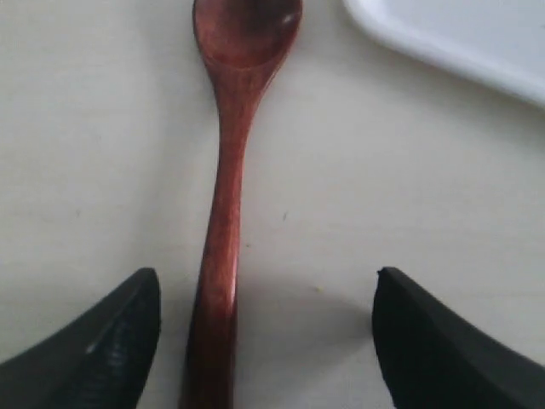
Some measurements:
Let me know the depth of the white tray seen at (x=489, y=42). Measure in cm. 16.4 cm
Do I correct left or right to get aligned with the white tray seen at (x=489, y=42)? right
Does the hand's line of travel pass the spoon seen at (x=244, y=37) at a distance of 3.9 cm or less? no
